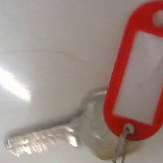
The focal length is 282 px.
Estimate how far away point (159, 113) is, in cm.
10.7
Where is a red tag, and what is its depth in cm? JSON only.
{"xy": [146, 72], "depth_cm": 10.2}
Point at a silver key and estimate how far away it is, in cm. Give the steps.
Pixel: (54, 135)
Endpoints: (5, 146), (105, 123)
Span in the image = sqrt((105 - 5)**2 + (146 - 123)**2) = 103 px
Physical span ~ 4.1 cm
Depth = focal length * physical span / span in the image = 282 * 4.1 / 103 = 11.2 cm
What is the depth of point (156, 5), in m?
0.094
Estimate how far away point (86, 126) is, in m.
0.112
